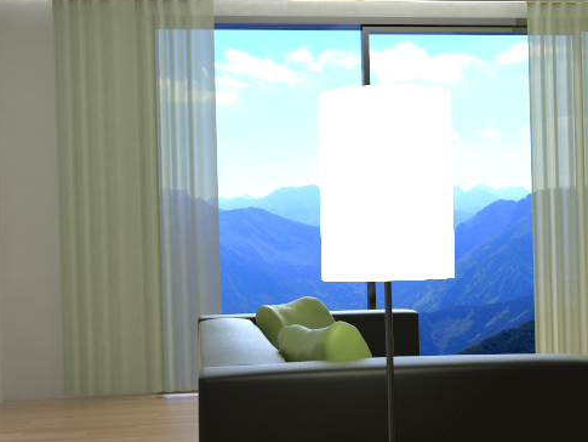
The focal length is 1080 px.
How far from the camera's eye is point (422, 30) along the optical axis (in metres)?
7.36

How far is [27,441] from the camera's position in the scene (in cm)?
543

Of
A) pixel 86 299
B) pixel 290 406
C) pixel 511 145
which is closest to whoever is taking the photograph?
pixel 290 406

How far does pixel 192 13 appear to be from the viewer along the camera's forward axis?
7.04 m

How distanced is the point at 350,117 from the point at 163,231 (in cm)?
490

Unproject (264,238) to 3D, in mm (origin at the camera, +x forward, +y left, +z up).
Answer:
(13376, 355, -220)

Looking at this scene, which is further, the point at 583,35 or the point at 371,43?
the point at 371,43

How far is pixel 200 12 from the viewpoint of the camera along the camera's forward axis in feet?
23.2

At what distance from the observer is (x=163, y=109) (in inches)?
276

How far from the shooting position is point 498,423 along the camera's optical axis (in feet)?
8.41

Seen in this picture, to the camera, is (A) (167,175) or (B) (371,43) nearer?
(A) (167,175)

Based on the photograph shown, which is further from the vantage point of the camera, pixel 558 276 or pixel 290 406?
pixel 558 276

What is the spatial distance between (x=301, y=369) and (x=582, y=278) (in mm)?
5080

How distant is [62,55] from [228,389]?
4.89 m

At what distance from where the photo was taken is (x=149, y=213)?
6.99 meters

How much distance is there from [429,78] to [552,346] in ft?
22.3

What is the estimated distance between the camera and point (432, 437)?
255 centimetres

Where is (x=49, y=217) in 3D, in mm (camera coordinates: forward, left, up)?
(7072, 1577, 17)

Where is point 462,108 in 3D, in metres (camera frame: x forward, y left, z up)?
(13.44, -2.12, 1.41)

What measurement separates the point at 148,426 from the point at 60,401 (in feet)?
4.45

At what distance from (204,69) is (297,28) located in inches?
30.3

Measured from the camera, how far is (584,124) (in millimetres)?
7259

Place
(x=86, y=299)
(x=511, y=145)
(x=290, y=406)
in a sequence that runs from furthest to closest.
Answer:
(x=511, y=145) > (x=86, y=299) > (x=290, y=406)
